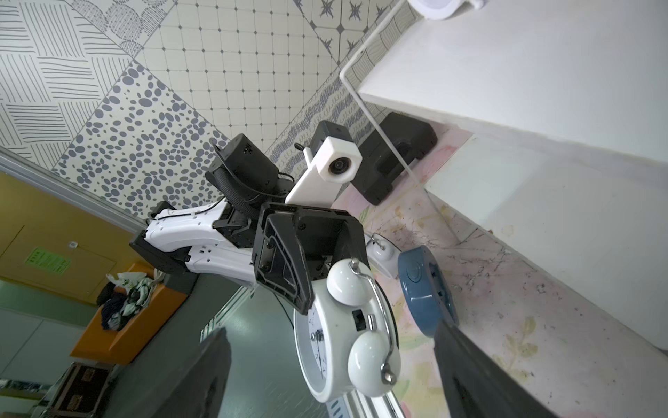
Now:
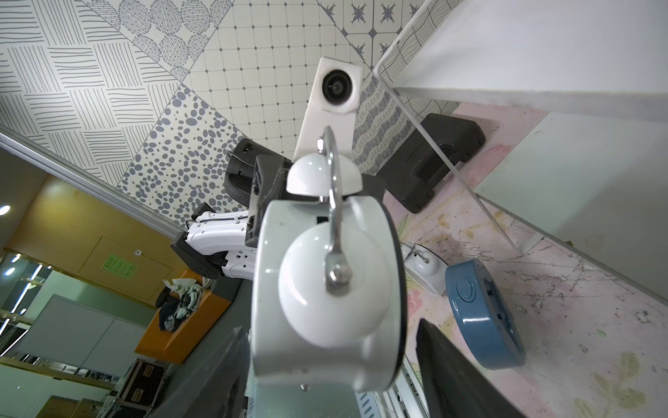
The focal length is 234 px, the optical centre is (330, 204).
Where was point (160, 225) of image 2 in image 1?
[108, 214]
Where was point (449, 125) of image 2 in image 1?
[407, 126]
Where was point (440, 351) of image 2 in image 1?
on the gripper
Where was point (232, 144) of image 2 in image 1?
[192, 130]
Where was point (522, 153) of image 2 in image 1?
[462, 156]
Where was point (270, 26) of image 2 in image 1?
[235, 9]
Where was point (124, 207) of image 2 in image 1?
[63, 193]
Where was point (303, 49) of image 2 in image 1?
[271, 37]
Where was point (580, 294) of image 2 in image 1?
[500, 273]
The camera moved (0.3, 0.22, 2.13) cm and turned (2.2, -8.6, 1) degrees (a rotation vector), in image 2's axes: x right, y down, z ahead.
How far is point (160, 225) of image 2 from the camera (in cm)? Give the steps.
Match in image 1: (108, 214)
Lens distortion: small
Corrected for the turn = (108, 214) rotated by (-2.2, 8.6, -1) degrees = (167, 225)
Parallax in x = 167 - 160 = 7 px, too small to triangulate
Depth by eye ~ 66.2 cm
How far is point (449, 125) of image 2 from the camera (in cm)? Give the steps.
Match in image 1: (407, 126)
Lens distortion: small
Corrected for the turn = (407, 126) rotated by (-2.2, 8.6, -1) degrees = (446, 130)
Parallax in y = 130 - 125 = 5 px, too small to triangulate
Depth by eye ~ 56.2 cm
